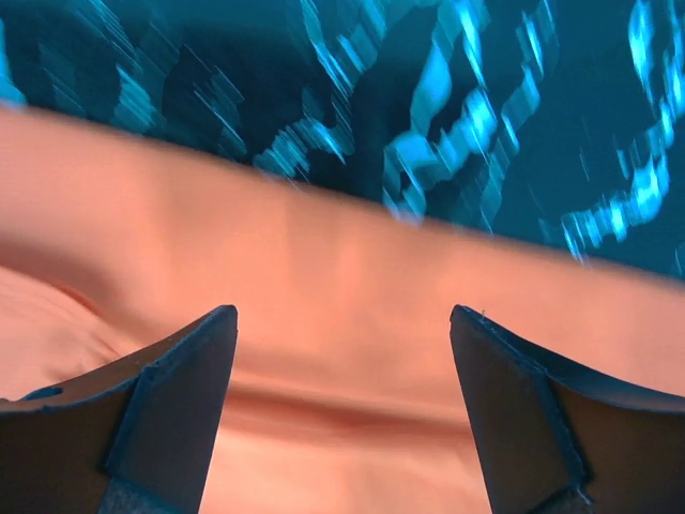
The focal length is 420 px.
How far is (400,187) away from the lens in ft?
0.681

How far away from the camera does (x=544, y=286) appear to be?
0.234m

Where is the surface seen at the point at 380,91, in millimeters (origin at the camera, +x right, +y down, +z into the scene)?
(16, -79, 193)

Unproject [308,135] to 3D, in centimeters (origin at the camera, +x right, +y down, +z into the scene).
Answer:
(-1.8, -5.9, 19.5)

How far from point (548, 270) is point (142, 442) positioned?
21.5cm

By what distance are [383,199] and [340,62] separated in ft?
0.215

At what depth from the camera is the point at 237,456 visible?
0.775 ft

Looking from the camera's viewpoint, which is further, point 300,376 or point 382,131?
point 300,376

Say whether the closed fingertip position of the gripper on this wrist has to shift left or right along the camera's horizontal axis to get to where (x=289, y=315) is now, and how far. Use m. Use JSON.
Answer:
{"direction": "left", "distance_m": 0.028}

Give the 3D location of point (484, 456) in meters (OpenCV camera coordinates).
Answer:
(0.039, 0.055, 0.116)

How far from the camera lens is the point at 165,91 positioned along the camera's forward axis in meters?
0.181

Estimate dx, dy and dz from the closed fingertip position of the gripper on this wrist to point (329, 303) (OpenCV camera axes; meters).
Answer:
(-0.007, 0.002, 0.070)

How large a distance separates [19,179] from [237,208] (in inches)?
3.71

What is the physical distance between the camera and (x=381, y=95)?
0.194 m

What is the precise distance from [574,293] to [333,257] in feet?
0.461

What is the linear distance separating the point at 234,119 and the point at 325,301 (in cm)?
9.8

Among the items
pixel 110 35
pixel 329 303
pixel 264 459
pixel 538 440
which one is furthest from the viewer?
pixel 264 459

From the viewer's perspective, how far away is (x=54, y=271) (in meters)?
0.196

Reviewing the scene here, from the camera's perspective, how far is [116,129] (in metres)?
0.183

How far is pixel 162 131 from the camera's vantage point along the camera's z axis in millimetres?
186

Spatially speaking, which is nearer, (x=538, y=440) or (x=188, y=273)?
(x=538, y=440)

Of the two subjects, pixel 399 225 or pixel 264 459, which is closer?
pixel 399 225

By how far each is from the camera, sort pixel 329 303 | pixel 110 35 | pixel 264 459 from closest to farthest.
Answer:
pixel 110 35
pixel 329 303
pixel 264 459

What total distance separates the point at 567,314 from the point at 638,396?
0.188 meters

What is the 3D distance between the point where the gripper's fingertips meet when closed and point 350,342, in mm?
79

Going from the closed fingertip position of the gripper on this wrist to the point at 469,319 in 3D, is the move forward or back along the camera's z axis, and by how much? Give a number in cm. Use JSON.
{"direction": "back", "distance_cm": 1.8}

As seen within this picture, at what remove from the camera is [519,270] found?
0.751ft
